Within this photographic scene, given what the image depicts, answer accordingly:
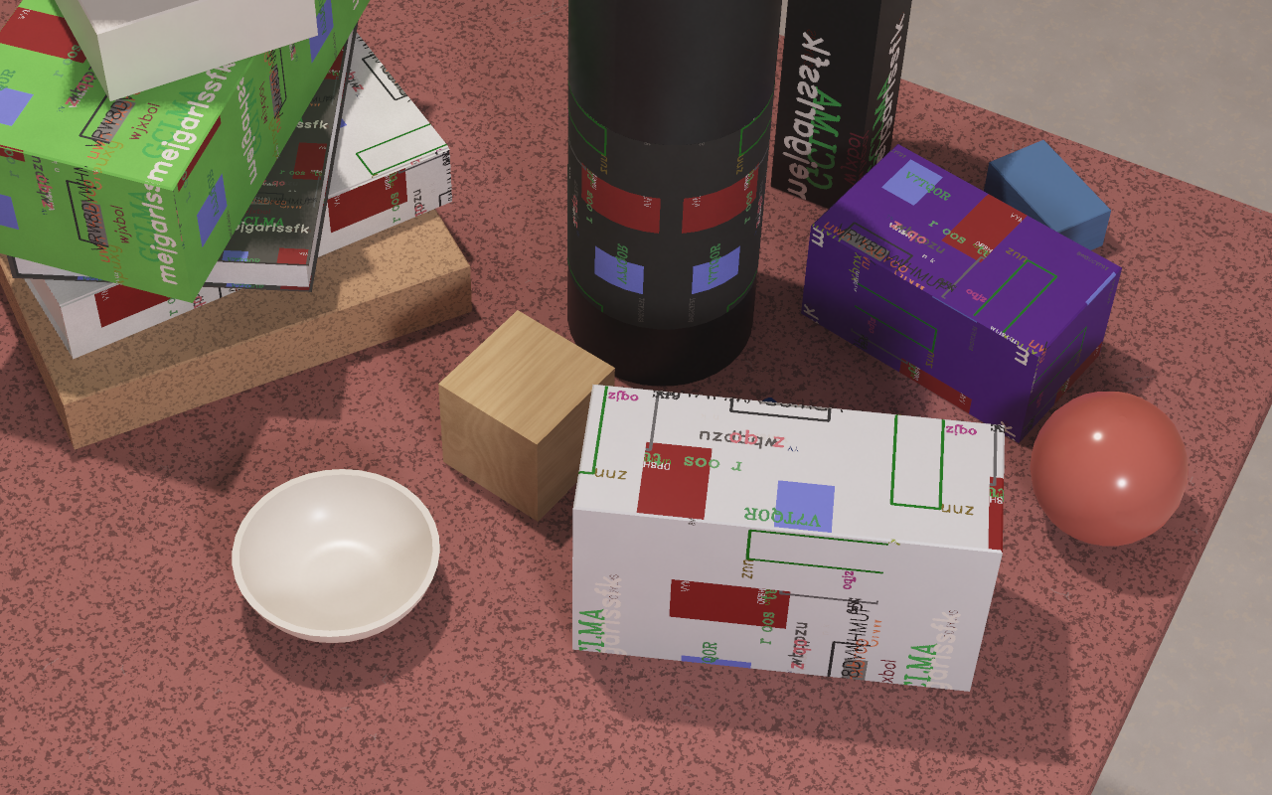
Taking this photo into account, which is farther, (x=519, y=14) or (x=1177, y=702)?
(x=1177, y=702)

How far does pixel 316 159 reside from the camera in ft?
3.570

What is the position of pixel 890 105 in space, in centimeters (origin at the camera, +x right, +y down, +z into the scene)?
(12.3, -14.1, 117.5)

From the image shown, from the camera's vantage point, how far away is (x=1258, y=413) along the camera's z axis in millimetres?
1118

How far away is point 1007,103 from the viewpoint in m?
2.336

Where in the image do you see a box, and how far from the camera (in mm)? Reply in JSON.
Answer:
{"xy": [958, 290], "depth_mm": 1079}

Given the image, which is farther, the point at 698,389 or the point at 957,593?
the point at 698,389

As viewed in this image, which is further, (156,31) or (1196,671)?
(1196,671)

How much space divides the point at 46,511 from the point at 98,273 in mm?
112

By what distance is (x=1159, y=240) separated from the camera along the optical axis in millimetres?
1187

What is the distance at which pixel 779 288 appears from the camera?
1.161 metres

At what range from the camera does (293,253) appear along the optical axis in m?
1.051

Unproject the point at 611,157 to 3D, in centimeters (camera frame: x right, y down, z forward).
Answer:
(-1.0, -10.1, 101.7)

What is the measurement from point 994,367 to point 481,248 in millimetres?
259

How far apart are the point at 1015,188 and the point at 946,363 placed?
11.9cm

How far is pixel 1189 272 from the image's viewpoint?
117.4 cm

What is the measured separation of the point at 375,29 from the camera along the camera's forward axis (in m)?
1.272

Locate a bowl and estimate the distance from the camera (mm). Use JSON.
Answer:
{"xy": [336, 555], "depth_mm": 1050}

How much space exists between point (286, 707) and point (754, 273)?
28.9cm
